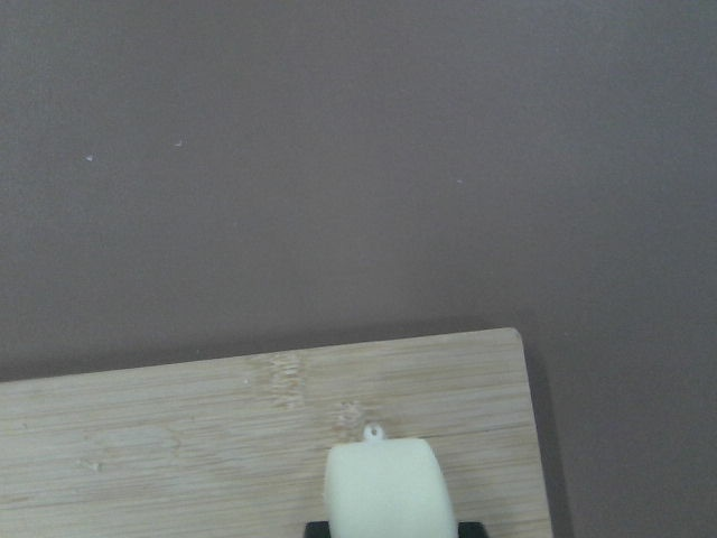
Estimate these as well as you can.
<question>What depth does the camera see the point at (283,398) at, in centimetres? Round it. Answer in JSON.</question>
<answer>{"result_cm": 18}</answer>
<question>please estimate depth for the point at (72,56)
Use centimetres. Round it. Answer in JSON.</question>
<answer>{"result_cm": 22}</answer>
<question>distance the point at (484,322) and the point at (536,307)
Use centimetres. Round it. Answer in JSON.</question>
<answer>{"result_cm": 2}</answer>
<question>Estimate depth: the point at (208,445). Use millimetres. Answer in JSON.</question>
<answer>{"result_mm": 176}</answer>
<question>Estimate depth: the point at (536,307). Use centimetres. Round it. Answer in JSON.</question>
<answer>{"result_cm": 20}</answer>
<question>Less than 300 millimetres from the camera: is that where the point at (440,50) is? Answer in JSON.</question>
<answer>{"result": true}</answer>
